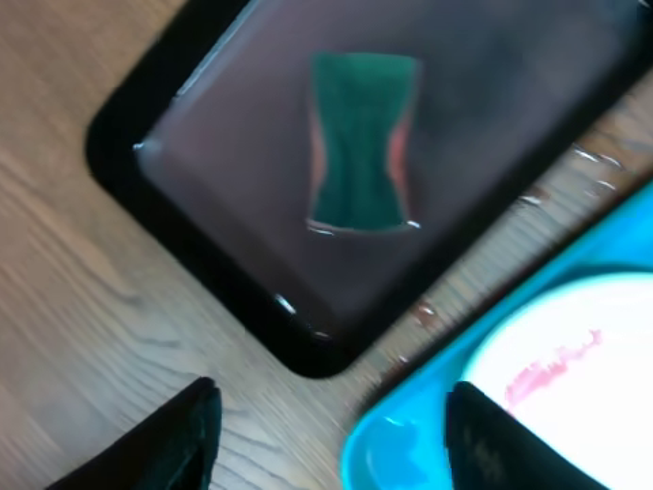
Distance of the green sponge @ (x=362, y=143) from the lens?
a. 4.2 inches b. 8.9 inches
b

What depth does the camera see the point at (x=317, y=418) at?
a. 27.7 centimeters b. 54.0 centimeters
a

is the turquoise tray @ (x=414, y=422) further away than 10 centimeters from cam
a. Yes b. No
a

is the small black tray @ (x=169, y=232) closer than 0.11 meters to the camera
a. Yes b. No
b

